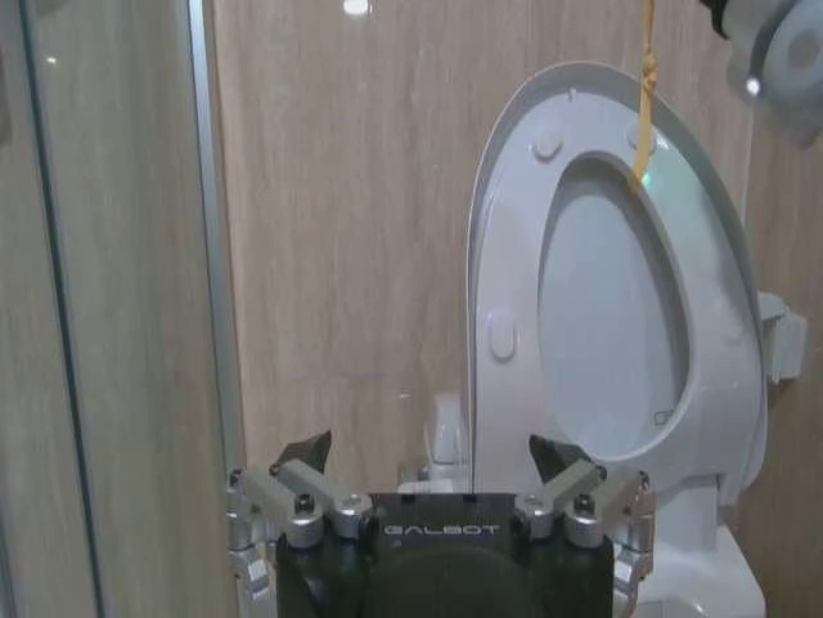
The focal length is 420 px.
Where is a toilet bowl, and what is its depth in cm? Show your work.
Position in the image: (612, 316)
Edge pixels: (467, 338), (763, 340)
Span in pixels = √((763 − 467)² + (340 − 338)²) = 296 px
Actual span ≈ 37.8 cm
Distance from the camera = focal length × actual span / span in pixels = 420 × 37.8 / 296 = 53.6 cm
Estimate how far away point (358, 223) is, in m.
0.809
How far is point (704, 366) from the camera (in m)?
0.516
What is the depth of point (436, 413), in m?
0.738
